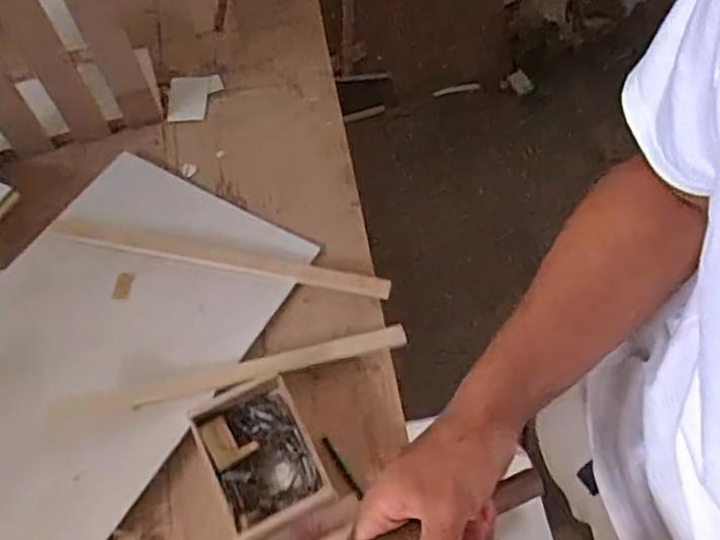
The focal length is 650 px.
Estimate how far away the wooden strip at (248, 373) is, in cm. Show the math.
Edge pixels: (51, 414), (404, 335)
Actual size ≈ 39.2 cm
Size in pixels = √((404 − 51)² + (414 − 335)²) = 362 px
Depth = focal length × actual size ÷ size in pixels = 650 × 39.2 ÷ 362 = 70.4 cm
